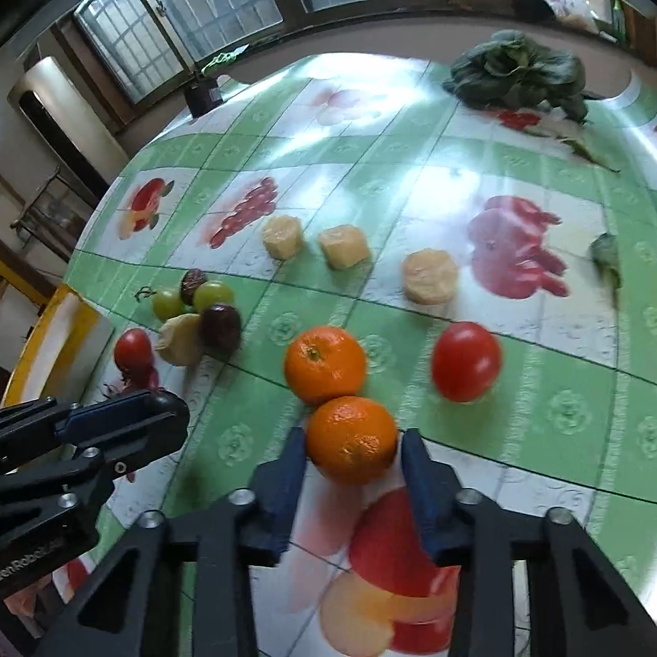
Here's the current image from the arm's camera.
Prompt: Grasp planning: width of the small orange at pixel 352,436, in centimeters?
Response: Just about 3.4 centimeters.

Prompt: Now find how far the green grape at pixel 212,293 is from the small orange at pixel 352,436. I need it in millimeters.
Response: My estimate is 129 millimeters.

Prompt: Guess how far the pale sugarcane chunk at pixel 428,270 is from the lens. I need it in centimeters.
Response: Roughly 14.9 centimeters.

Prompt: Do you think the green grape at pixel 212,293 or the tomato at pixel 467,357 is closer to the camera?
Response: The tomato is closer.

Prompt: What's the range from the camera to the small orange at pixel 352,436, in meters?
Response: 0.108 meters.

